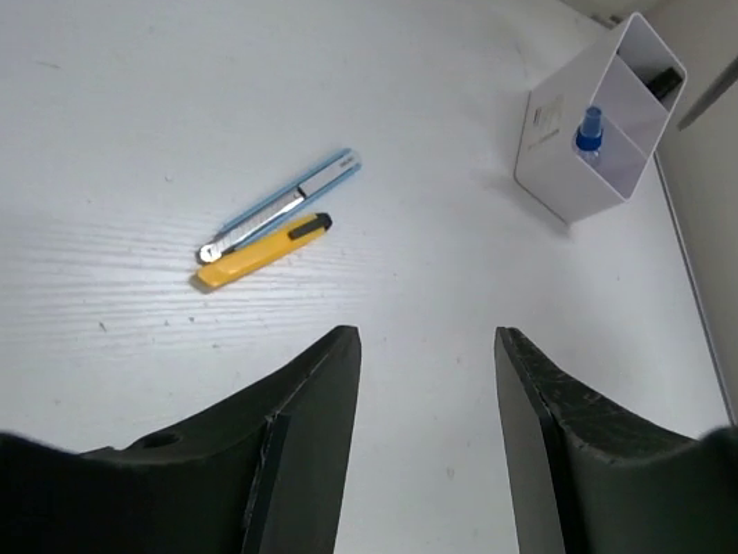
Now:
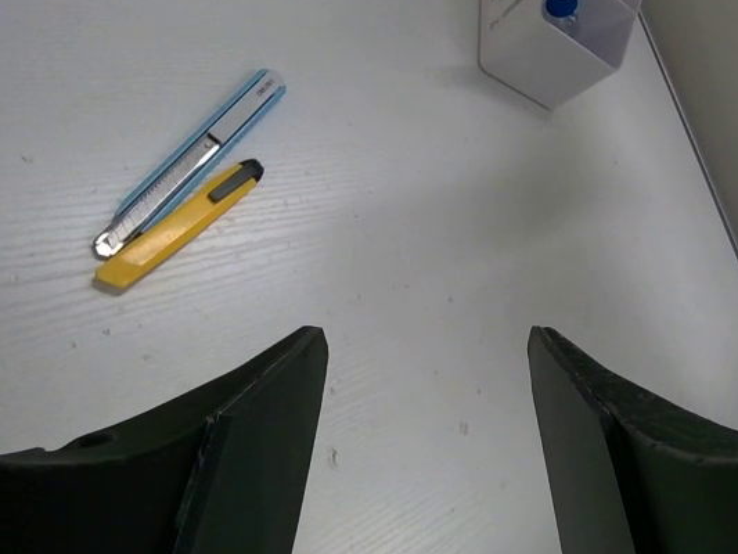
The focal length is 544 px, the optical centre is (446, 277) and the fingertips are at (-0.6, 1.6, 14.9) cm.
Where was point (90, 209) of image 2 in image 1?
[202, 225]
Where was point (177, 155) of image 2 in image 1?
[272, 199]
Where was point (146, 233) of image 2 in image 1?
[237, 251]
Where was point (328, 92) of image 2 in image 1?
[392, 175]
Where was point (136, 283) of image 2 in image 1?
[222, 287]
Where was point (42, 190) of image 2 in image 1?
[172, 204]
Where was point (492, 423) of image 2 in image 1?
[475, 475]
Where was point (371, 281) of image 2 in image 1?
[397, 330]
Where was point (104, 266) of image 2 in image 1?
[202, 269]
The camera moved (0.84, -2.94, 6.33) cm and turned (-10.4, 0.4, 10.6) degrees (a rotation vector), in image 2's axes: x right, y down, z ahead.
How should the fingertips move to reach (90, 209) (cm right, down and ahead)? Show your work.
Same point in image 1: (202, 225)
Lens distortion: small
Corrected for the turn = (202, 225) rotated by (10.4, -0.4, -10.6) degrees = (176, 171)
Parallax in x = 176 - 90 = 86 px
Pixels from centre = 176 - 446 = -270 px
Depth = (focal length * move right - pixels from centre * move ahead) / parallax = (544 * 0.84 - (-270) * 6.33) / 86 = (456.96 - (-1709.1)) / 86 = 2166.06 / 86 = 25.2 cm
Right of the camera ≈ -16.7 cm
Down from the camera ≈ -3.2 cm
Offset = (right, down, depth) - fingertips = (-16.7, -3.2, 25.2) - (-0.6, 1.6, 14.9) = (-16.1, -4.8, 10.3) cm
Is that point where the fingertips would close? no
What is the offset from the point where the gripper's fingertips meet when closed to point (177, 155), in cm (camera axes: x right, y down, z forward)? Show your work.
Same point in image 1: (272, 199)
Lens distortion: small
Corrected for the turn = (272, 199) rotated by (10.4, -0.4, -10.6) degrees = (240, 131)
Parallax in x = 240 - 177 = 63 px
Pixels from centre = 240 - 446 = -206 px
Depth = (focal length * move right - pixels from centre * move ahead) / parallax = (544 * 0.84 - (-206) * 6.33) / 63 = (456.96 - (-1303.98)) / 63 = 1760.94 / 63 = 28.0 cm
Right of the camera ≈ -14.1 cm
Down from the camera ≈ -6.3 cm
Offset = (right, down, depth) - fingertips = (-14.1, -6.3, 28.0) - (-0.6, 1.6, 14.9) = (-13.5, -7.9, 13.1) cm
Is that point where the fingertips would close? no
